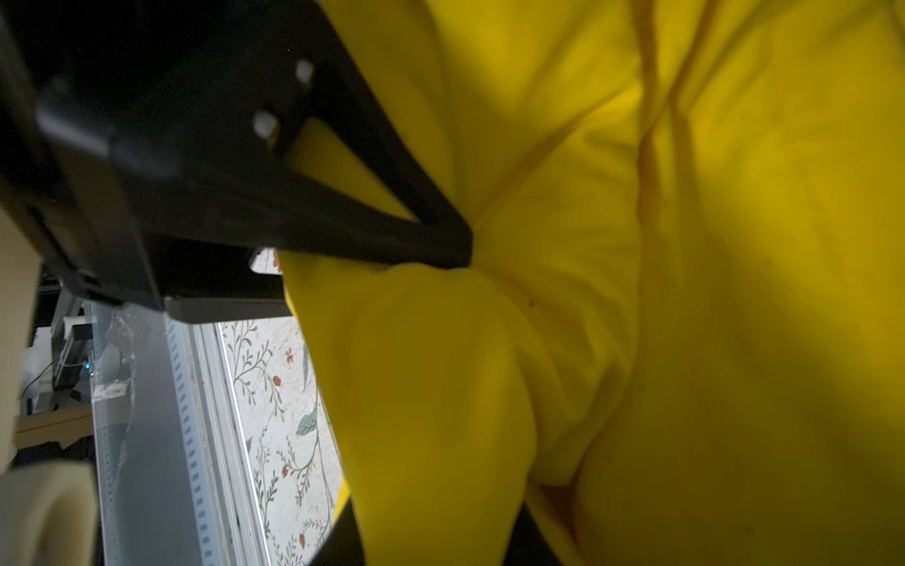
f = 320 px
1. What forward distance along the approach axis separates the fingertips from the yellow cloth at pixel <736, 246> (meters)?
approximately 0.015 m
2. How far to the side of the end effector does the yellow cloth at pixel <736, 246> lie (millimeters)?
right: 77 mm
